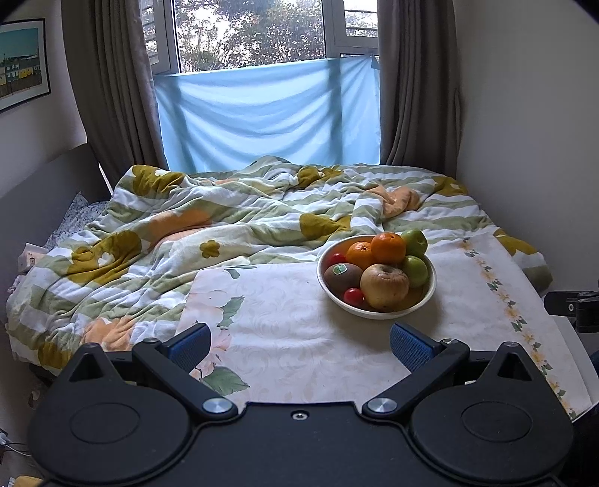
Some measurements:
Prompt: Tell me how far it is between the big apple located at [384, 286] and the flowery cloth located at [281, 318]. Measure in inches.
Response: 6.3 in

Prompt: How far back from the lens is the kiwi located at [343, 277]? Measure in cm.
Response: 41.6 cm

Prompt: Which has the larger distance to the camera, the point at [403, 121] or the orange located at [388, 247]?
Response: the point at [403, 121]

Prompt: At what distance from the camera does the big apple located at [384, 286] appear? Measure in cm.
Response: 36.9 cm

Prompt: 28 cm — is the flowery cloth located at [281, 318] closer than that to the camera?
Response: nope

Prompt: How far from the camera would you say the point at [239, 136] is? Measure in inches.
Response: 58.1 in

